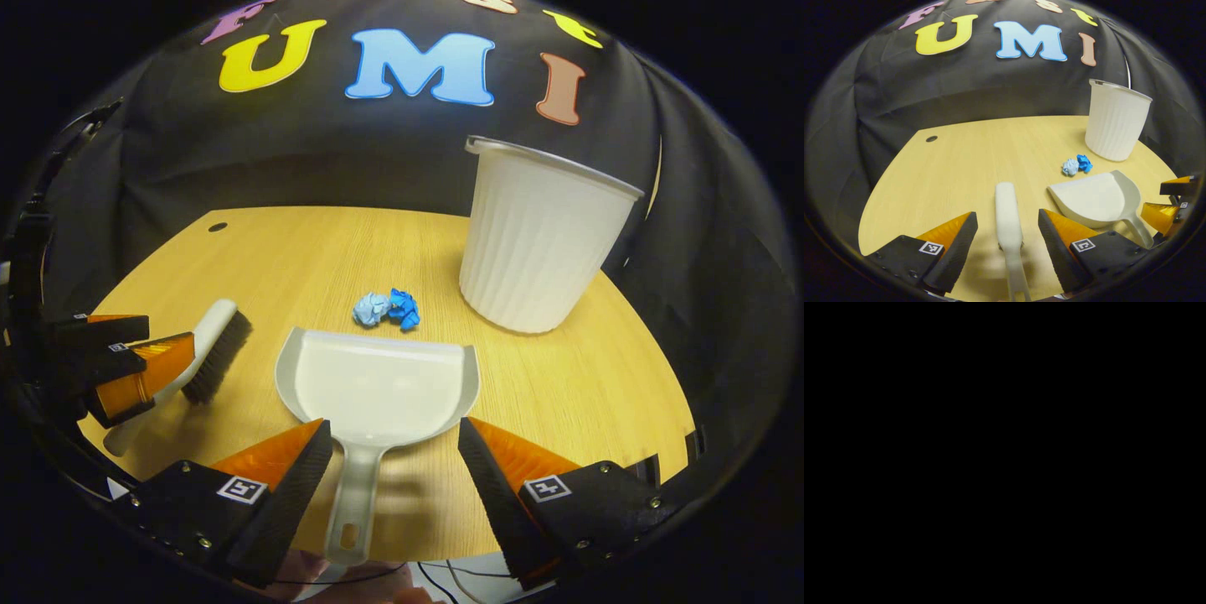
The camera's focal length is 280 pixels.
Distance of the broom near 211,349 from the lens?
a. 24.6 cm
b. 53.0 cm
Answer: a
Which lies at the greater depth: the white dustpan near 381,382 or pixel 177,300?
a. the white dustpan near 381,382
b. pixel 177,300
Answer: b
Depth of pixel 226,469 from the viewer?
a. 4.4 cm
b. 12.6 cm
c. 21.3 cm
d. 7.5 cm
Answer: d
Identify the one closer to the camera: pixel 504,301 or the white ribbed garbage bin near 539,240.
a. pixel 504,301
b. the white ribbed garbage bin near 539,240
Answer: b
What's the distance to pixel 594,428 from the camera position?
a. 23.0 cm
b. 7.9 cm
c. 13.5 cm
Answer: a
